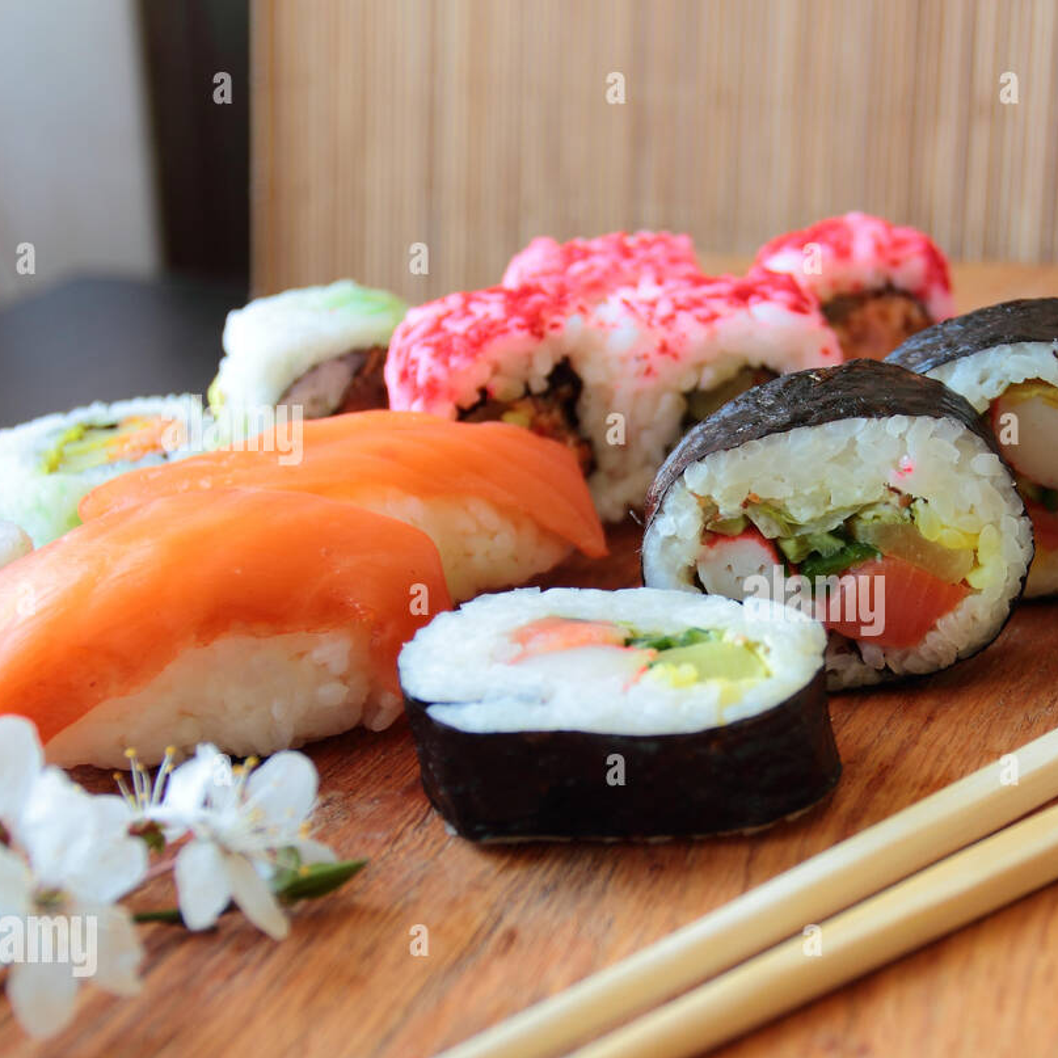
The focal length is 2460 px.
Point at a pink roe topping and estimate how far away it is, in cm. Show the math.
Pixel: (863, 260)
Opposite edges: (762, 245), (949, 273)
Size in the image = √((949 - 762)² + (273 - 245)²) = 189 px
Actual size ≈ 3.3 cm
Depth = focal length · actual size / size in the image = 2460 · 3.3 / 189 = 43.0 cm
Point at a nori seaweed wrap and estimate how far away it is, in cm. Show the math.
Pixel: (619, 716)
Opposite edges: (407, 712), (830, 723)
Size in the image = √((830 - 407)² + (723 - 712)²) = 423 px
Actual size ≈ 5.3 cm
Depth = focal length · actual size / size in the image = 2460 · 5.3 / 423 = 30.8 cm
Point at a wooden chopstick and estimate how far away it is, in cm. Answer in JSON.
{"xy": [960, 814], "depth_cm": 30.3}
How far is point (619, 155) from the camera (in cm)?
56.4
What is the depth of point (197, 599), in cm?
31.9
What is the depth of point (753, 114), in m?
0.554
